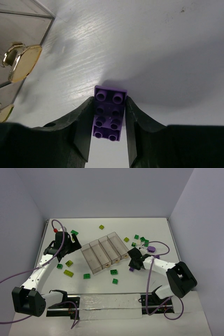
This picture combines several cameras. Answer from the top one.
Q: What would you say the width of the purple lego seen at (109, 114) is? Answer in a sentence.
A: The width of the purple lego seen at (109, 114) is 29 mm.
Q: camera to the purple lego seen at (109, 114) distance pls
Answer in a sentence.
A: The distance between the lens and the purple lego seen at (109, 114) is 143 mm.
